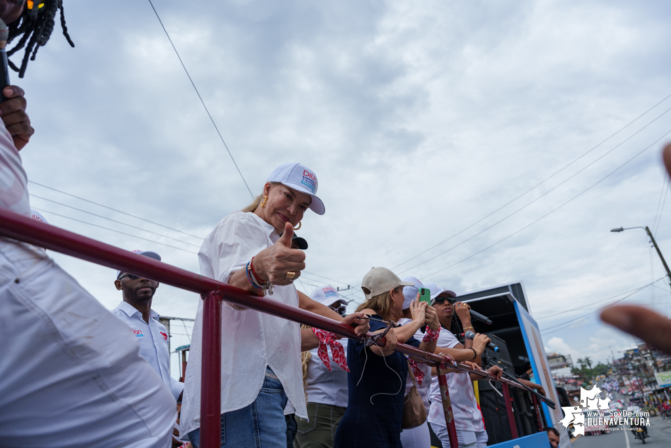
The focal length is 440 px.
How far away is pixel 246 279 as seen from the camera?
1.44 m

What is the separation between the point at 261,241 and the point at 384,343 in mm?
1001

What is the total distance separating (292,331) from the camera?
1767 mm

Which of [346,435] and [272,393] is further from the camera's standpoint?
[346,435]

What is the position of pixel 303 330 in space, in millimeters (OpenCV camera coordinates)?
(-203, 681, 2807)

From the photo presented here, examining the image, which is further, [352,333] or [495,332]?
[495,332]

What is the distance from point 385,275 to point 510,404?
2470mm

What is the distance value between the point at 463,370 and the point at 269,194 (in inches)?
86.5

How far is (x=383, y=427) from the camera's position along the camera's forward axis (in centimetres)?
243

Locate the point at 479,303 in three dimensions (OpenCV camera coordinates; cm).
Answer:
(237, 130, 721)

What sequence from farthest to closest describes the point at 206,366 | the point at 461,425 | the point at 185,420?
the point at 461,425 → the point at 185,420 → the point at 206,366

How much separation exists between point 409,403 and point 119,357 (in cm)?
251

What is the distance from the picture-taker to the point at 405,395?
304 cm

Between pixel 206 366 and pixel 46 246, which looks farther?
pixel 206 366

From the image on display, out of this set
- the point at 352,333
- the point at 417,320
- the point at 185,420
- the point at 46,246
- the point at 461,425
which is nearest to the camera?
the point at 46,246

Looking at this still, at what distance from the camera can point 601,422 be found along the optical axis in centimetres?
568

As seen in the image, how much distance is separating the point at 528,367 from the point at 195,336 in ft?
26.0

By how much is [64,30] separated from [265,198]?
1.15m

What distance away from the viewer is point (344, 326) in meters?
2.10

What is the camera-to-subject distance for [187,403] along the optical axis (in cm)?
150

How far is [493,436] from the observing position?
19.1 feet

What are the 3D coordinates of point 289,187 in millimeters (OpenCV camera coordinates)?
(-212, -168, 2020)

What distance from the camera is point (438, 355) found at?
3.00 meters
